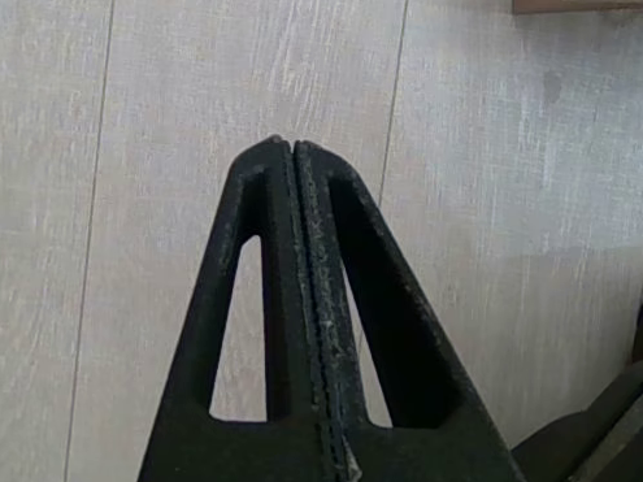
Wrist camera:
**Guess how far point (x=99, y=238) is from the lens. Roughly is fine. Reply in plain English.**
It's 61 centimeters away.

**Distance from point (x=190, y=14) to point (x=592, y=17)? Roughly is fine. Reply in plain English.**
It comes to 29 centimeters.

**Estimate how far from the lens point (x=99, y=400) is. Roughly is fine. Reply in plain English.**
Maybe 63 centimeters.

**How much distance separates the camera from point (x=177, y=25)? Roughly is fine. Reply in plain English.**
Estimated at 59 centimeters.

